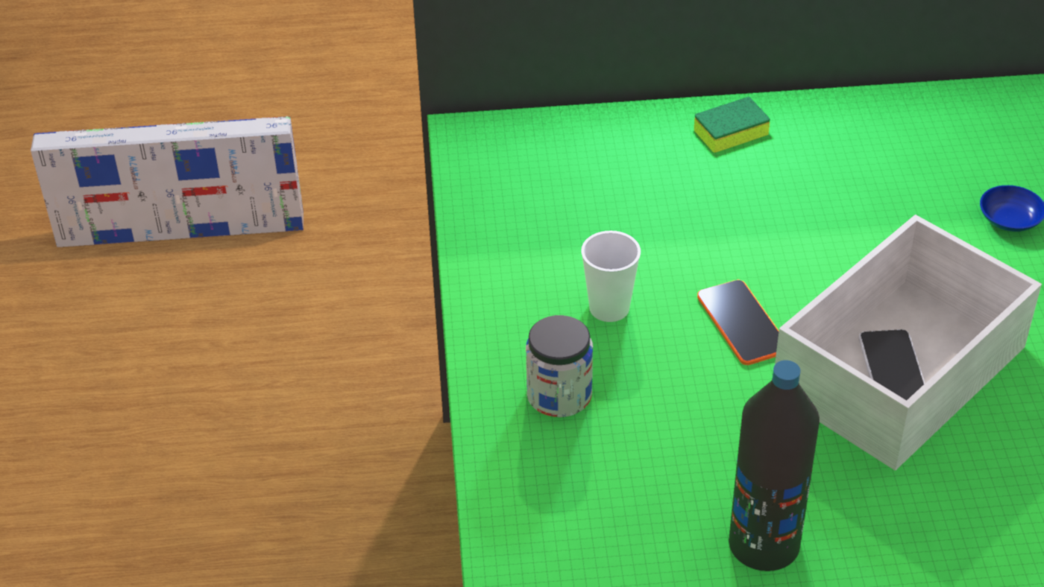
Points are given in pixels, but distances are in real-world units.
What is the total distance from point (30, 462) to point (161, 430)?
245 mm

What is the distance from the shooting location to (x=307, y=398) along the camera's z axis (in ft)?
11.03

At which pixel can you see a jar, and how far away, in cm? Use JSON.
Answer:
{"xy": [559, 366], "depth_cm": 224.9}

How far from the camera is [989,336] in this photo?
226.0cm

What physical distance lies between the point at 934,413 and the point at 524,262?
0.63 m

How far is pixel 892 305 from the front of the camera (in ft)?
8.05

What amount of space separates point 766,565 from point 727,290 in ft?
1.58

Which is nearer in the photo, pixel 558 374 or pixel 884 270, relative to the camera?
pixel 558 374

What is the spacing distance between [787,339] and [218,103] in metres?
2.10

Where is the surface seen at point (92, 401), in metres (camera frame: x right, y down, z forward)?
(-0.823, 0.206, 3.368)

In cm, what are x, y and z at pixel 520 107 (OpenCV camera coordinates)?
(-0.2, -29.6, 280.2)

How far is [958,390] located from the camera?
7.464 feet

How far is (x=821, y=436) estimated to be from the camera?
2287 millimetres

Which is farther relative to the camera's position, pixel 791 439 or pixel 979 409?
pixel 979 409

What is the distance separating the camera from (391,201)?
376.7cm

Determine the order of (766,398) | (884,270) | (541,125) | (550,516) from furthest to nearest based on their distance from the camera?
(541,125), (884,270), (550,516), (766,398)

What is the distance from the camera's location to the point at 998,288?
2.36 m

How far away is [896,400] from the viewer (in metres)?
2.17

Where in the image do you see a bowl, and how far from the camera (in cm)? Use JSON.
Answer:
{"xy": [1012, 208], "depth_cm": 259.3}
